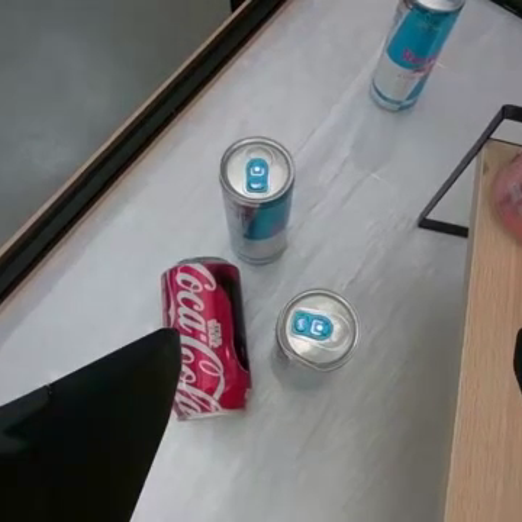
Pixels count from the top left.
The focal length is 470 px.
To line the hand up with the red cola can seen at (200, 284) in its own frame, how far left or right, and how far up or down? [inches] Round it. left by 3 in, down by 3 in
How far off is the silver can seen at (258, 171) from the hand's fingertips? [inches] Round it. 9 in
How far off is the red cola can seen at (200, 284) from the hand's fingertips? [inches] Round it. 11 in
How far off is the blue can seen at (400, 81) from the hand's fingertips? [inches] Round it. 16 in
